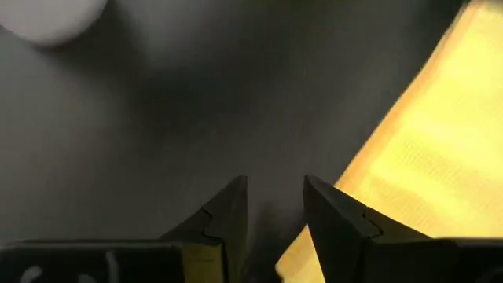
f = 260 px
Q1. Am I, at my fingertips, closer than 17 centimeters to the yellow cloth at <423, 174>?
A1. yep

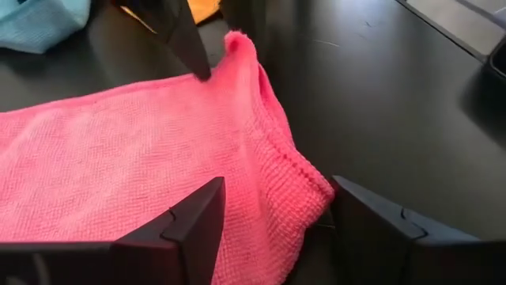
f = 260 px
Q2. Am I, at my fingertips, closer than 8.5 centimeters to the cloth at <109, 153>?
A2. nope

